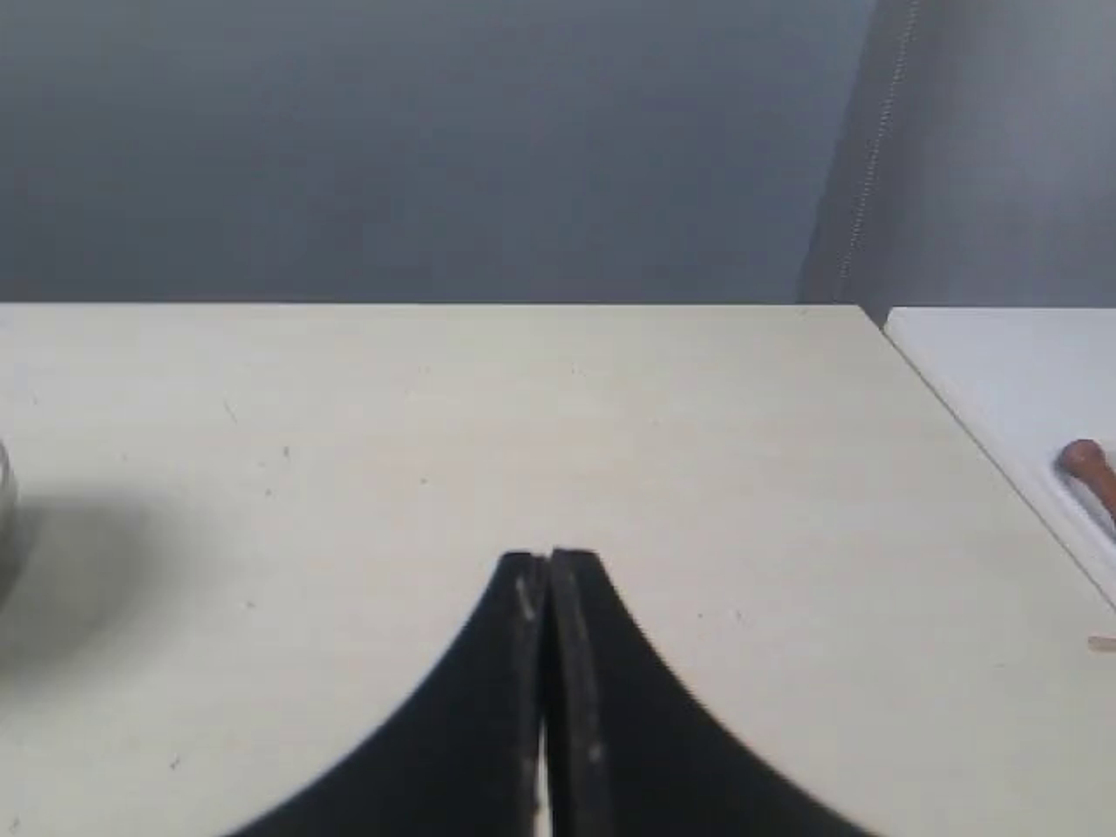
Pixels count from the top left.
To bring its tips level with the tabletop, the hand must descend 242 millimetres.
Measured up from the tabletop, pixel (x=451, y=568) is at 0 millimetres.
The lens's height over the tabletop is 337 millimetres.
